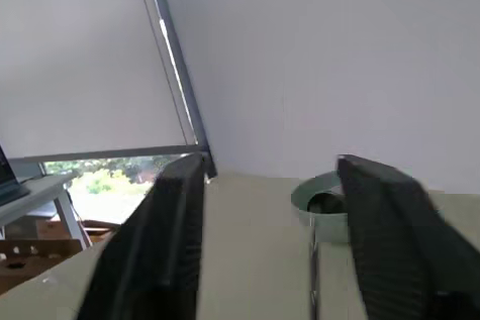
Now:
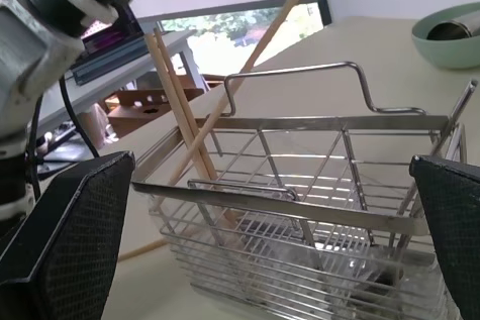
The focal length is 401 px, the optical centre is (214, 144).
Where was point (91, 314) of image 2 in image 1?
on the gripper
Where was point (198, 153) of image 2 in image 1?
out of view
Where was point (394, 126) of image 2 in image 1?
out of view
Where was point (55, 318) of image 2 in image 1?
on the gripper
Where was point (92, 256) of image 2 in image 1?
on the gripper
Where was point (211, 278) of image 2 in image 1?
out of view
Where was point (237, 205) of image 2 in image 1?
out of view
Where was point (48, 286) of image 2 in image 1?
on the gripper
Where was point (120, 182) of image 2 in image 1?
on the gripper
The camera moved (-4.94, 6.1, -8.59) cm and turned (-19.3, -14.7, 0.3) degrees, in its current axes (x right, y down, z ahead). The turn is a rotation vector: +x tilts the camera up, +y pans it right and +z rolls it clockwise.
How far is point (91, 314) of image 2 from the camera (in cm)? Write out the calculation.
In image 1: it moves with the camera, so can't triangulate
Estimated depth ≈ 7.0 cm
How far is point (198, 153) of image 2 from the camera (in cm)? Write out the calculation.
In image 1: out of view, so can't triangulate
Estimated depth ≈ 31.6 cm
